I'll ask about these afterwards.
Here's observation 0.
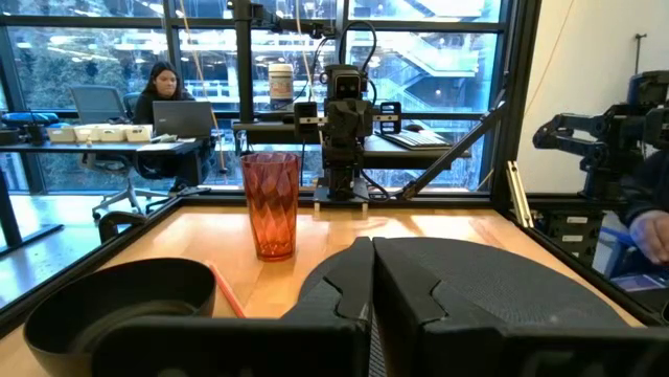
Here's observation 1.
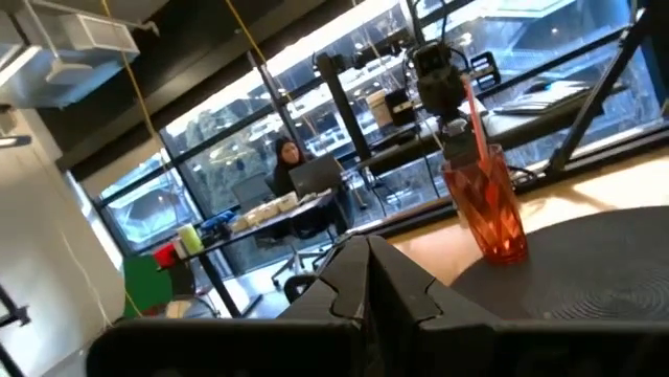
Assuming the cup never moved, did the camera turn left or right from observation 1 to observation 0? Right
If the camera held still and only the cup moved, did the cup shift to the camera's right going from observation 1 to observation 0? No
